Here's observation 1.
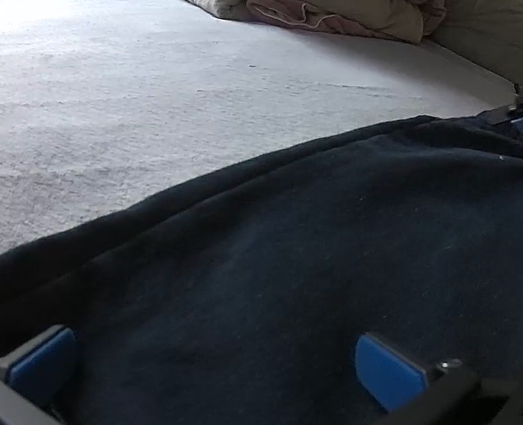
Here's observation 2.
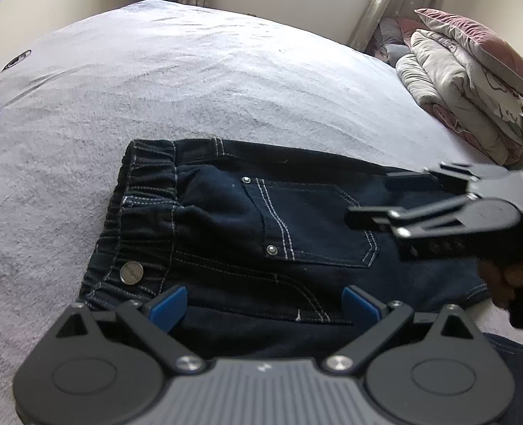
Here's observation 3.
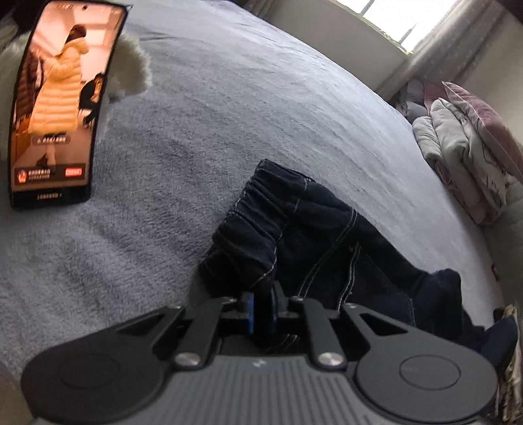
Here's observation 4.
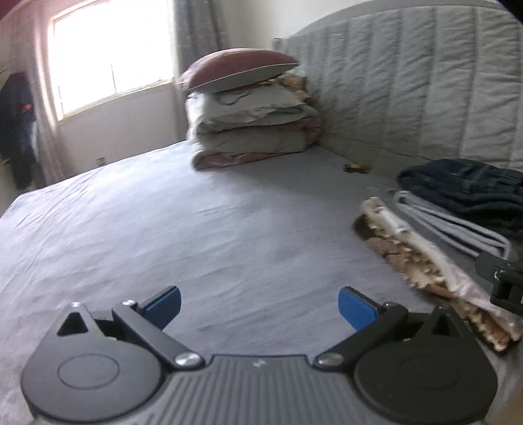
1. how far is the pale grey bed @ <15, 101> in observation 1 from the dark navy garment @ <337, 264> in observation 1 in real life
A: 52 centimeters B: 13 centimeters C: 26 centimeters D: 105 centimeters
C
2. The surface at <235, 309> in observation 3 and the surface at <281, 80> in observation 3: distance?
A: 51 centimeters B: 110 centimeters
A
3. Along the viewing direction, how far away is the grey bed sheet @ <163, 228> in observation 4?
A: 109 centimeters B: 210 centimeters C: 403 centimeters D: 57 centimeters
D
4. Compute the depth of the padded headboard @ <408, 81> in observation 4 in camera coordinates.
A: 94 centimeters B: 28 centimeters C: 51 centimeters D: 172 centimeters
C
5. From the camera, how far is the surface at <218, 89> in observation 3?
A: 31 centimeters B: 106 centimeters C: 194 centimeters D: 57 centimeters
A
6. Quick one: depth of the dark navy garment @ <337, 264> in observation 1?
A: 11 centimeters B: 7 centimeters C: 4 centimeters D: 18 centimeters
D
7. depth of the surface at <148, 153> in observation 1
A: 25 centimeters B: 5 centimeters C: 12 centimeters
A
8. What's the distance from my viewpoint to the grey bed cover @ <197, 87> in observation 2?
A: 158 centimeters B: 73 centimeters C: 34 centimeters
C
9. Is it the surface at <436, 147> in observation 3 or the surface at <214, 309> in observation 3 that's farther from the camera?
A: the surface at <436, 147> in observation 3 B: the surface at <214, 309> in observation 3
A
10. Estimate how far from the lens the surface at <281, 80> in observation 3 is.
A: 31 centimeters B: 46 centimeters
B
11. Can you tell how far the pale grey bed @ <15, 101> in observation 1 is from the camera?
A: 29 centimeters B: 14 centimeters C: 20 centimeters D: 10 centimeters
A
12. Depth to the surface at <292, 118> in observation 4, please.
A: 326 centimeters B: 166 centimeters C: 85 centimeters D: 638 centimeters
C
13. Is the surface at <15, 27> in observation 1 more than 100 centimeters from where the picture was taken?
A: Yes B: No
B
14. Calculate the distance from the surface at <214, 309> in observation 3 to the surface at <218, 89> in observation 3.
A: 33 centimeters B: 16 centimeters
A
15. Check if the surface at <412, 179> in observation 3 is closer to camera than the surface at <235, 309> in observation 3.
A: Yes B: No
B
